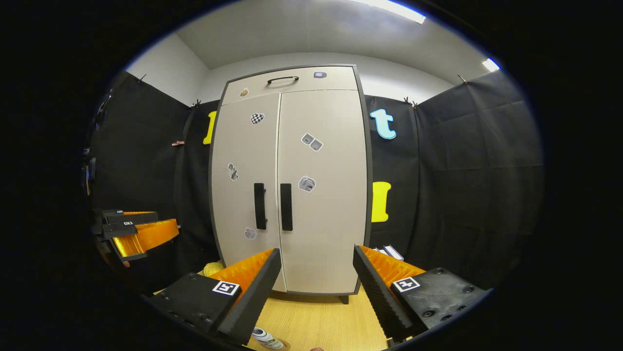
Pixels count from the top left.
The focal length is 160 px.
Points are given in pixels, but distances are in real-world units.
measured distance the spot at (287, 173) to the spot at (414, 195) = 106.9 cm
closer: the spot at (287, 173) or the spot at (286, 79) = the spot at (287, 173)
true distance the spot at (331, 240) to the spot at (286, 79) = 60.4 cm
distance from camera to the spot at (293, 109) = 39.4 cm
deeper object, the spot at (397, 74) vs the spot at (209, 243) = the spot at (397, 74)
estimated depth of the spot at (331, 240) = 38.3 cm
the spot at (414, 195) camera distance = 101.3 cm
